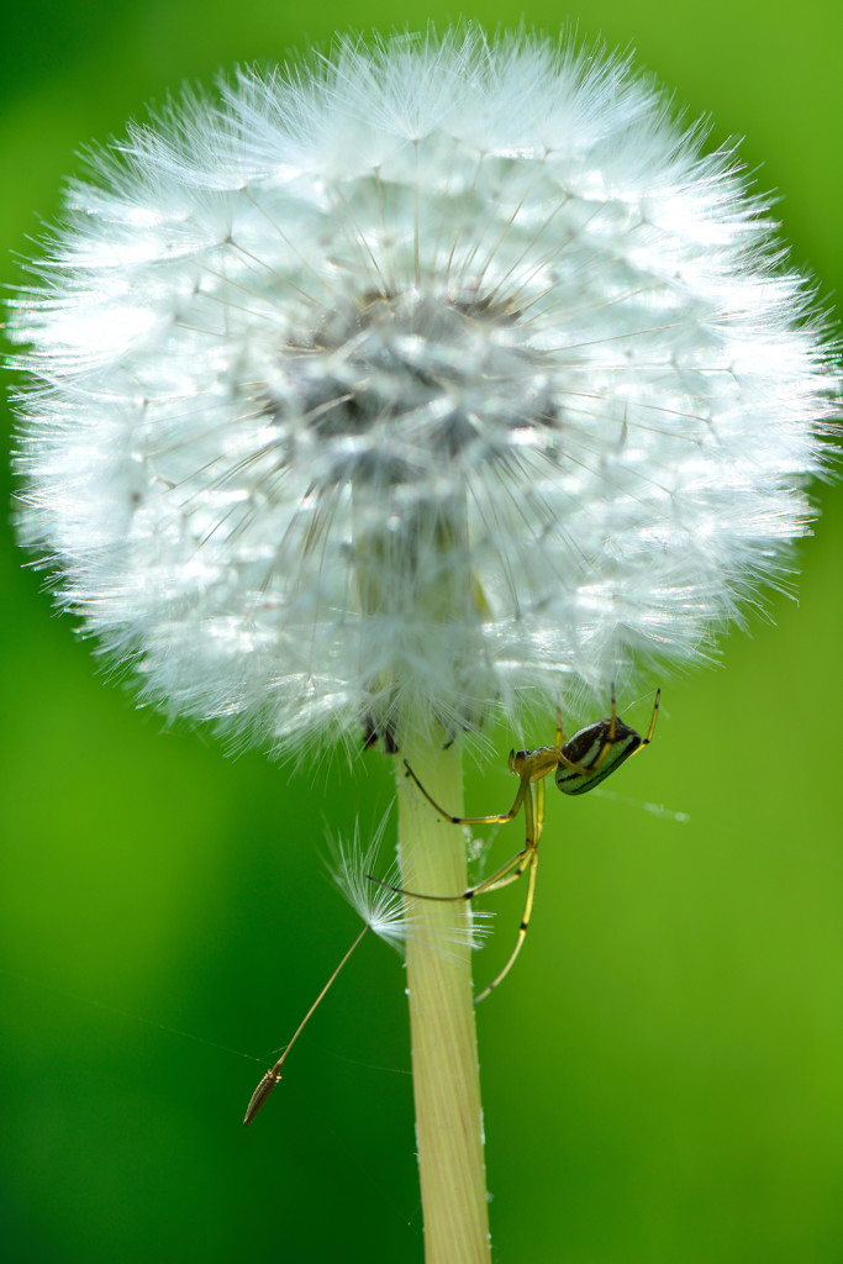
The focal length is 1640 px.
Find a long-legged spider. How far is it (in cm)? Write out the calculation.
Pixel: (532, 773)
Endpoints: (477, 1000), (659, 689)
Size in pixels = √((659 - 477)² + (1000 - 689)²) = 360 px
True size ≈ 1.9 cm
Depth = focal length × true size / size in pixels = 1640 × 1.9 / 360 = 8.7 cm
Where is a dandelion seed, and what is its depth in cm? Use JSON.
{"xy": [388, 896], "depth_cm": 8.7}
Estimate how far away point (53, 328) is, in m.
0.09
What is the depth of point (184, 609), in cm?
8.6
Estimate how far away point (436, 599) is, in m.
0.08
